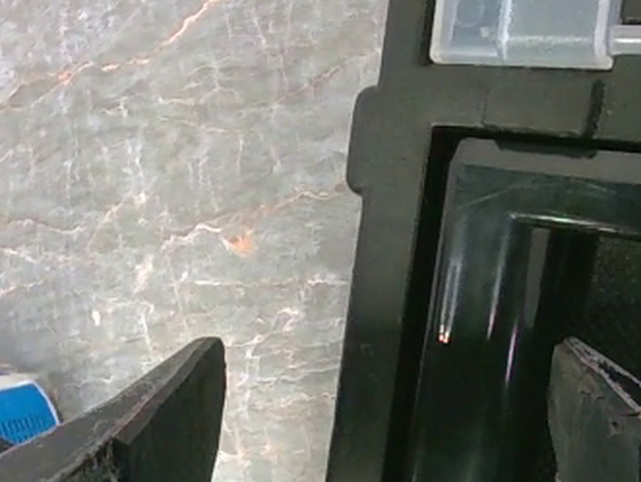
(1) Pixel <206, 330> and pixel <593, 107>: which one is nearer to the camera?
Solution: pixel <593, 107>
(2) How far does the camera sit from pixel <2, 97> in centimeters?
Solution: 55.0 cm
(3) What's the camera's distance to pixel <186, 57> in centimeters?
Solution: 45.8 cm
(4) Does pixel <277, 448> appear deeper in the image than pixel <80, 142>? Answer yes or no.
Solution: no
